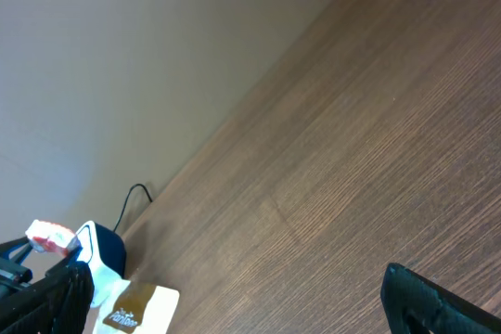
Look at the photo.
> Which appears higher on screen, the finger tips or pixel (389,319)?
the finger tips
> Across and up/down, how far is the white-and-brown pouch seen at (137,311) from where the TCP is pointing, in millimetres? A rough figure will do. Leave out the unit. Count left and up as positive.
(+131, -262)
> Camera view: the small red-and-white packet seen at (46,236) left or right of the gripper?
left
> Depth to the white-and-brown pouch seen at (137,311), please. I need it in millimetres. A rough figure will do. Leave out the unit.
388
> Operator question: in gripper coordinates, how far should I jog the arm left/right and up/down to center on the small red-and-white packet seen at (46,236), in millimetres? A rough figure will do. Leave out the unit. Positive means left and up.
(+279, -202)
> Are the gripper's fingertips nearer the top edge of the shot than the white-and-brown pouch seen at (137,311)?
yes
